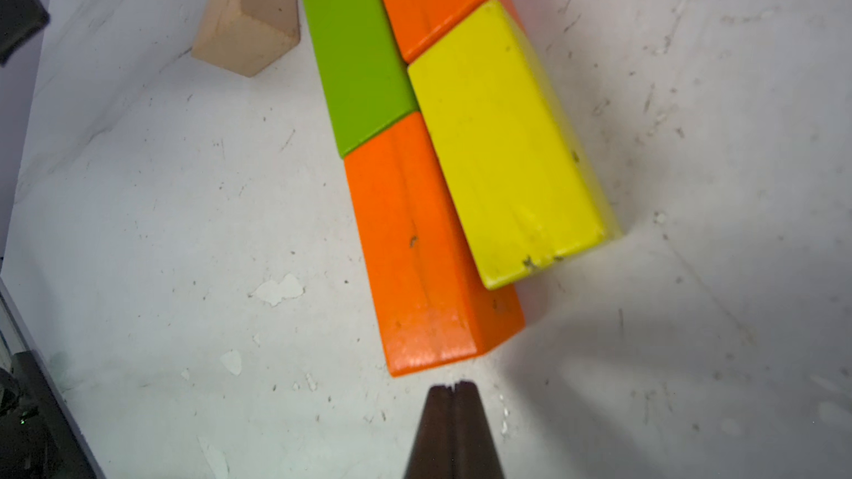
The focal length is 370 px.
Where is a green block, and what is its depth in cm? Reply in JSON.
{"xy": [368, 92], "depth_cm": 10.9}
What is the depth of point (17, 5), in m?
0.114
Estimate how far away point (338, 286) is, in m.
0.150
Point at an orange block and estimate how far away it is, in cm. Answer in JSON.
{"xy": [446, 320], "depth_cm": 8.9}
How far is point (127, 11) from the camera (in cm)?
29.4
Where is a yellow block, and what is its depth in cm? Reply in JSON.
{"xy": [527, 194], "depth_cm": 8.2}
